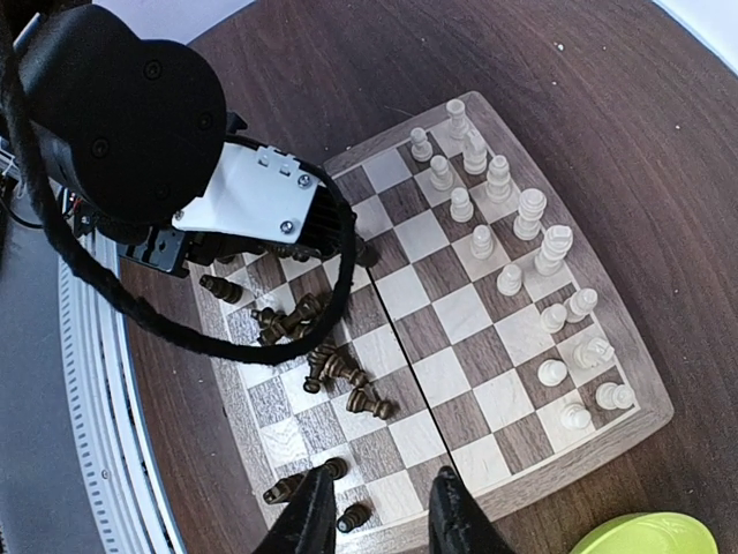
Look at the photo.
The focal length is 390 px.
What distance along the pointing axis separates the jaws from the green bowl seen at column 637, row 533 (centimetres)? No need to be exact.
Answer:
3 centimetres
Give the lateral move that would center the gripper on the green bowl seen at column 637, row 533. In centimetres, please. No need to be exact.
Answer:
17 centimetres to the right
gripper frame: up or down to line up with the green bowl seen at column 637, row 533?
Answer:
Down
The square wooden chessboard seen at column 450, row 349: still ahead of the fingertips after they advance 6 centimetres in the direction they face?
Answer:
Yes
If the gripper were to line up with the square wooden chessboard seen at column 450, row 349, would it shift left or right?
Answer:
Right
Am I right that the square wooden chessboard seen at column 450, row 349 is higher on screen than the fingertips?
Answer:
Yes
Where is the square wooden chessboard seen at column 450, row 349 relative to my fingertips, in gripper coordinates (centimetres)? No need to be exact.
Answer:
5 centimetres to the right / 5 centimetres down / 14 centimetres forward
